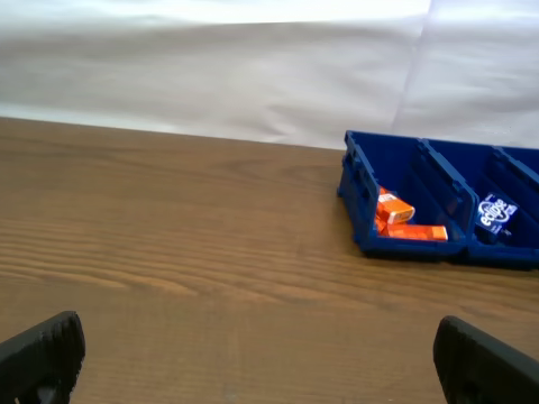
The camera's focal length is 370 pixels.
Query: Hey, is the blue pack within 70cm of your fingertips right now?
A. No B. Yes
Result: B.
